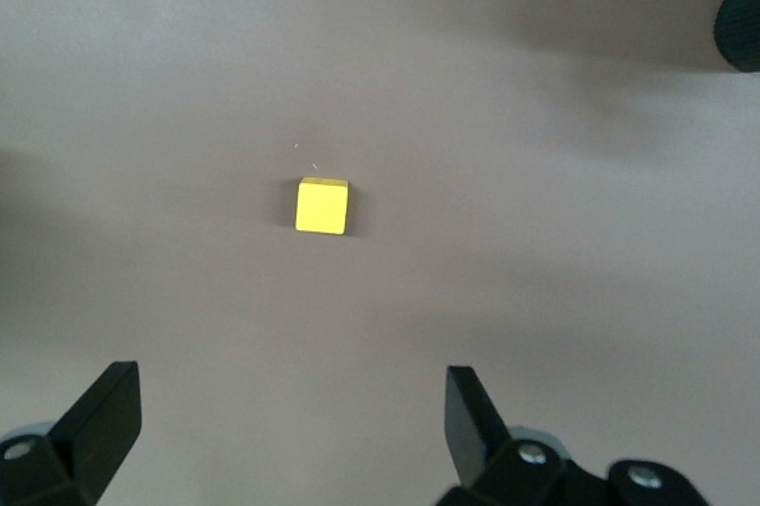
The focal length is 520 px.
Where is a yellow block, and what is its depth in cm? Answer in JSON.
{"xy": [321, 207], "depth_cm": 52.9}
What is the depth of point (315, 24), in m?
0.546
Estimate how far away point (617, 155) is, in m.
0.557
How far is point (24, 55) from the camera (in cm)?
56.0
